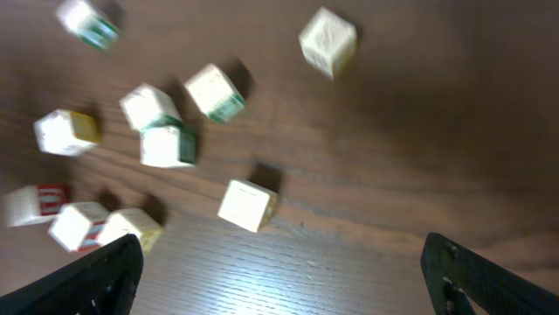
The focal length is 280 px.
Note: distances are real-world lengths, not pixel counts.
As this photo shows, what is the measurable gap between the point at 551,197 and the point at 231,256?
0.234 m

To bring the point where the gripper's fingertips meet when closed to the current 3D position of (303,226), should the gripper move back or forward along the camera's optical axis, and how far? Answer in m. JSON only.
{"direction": "forward", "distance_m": 0.129}

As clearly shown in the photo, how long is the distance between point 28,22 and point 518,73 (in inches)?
18.78

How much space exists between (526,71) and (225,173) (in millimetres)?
240

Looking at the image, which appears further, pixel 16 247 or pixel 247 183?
pixel 16 247

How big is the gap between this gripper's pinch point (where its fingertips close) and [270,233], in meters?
0.137

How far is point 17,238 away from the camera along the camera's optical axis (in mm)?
282

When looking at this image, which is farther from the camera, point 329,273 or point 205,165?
point 205,165

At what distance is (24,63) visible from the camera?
1.012ft

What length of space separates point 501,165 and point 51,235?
39.3cm

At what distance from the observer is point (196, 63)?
0.862 feet

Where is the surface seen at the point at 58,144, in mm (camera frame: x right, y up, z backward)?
(-193, 10, -247)

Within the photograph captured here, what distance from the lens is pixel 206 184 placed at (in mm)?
246

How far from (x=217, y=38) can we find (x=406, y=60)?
0.542 ft

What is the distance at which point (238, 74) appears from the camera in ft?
0.828

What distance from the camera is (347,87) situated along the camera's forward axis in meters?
0.230

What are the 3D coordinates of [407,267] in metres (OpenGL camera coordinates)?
(0.095, -0.081, -0.205)

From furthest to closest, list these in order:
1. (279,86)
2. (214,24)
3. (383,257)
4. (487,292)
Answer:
(214,24)
(279,86)
(383,257)
(487,292)

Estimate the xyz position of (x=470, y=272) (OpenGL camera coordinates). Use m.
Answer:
(0.048, -0.029, -0.070)

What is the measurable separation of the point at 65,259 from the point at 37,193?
0.223 feet

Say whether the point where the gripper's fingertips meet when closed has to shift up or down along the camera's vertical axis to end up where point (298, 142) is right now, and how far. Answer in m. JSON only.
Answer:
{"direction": "up", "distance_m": 0.046}

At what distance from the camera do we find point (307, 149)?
0.231 metres

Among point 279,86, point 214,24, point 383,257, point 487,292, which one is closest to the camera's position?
point 487,292

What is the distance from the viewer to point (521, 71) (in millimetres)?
204

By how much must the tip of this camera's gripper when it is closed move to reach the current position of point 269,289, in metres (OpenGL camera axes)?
(-0.006, -0.070, -0.129)

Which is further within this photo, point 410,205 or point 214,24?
point 214,24

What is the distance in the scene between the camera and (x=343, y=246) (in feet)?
0.708
